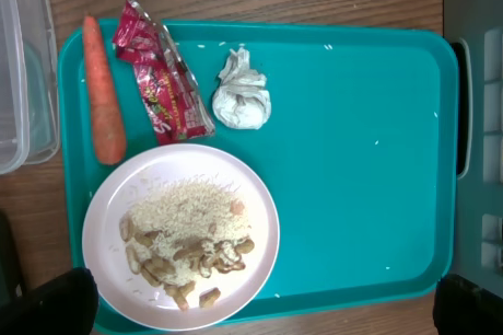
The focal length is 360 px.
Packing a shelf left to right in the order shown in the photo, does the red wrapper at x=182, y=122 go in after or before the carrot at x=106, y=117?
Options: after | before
after
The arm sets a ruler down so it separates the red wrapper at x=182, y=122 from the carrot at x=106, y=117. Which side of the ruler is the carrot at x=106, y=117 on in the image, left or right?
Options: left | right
left
